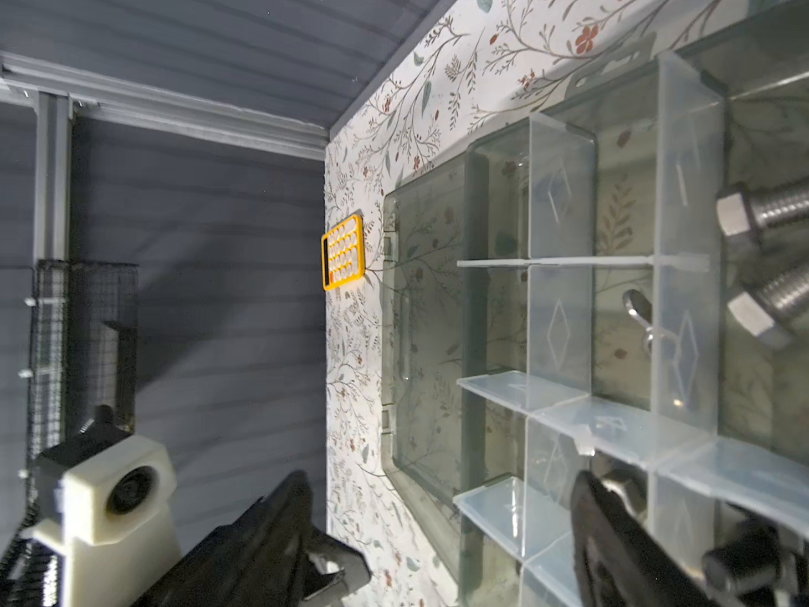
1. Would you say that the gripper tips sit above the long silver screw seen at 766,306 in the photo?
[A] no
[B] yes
A
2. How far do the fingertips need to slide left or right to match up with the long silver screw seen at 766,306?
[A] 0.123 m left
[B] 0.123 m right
B
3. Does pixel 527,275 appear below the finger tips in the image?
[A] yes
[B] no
B
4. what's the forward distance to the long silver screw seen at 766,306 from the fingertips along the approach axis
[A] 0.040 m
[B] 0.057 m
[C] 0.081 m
B
